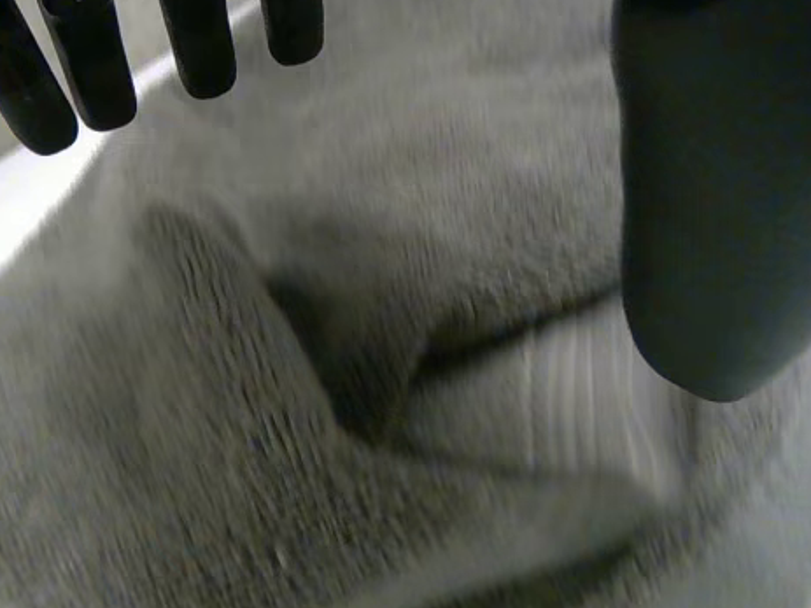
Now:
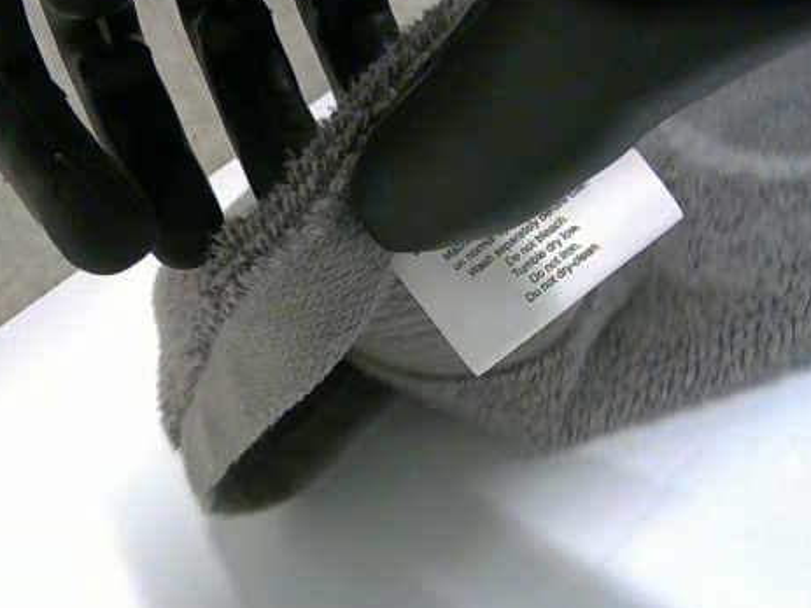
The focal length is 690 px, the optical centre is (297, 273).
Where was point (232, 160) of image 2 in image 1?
out of view
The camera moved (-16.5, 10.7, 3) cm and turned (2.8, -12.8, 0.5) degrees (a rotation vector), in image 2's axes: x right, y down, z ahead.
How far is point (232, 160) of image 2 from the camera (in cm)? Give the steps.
Same point in image 1: out of view, so can't triangulate
Depth ≈ 67.3 cm
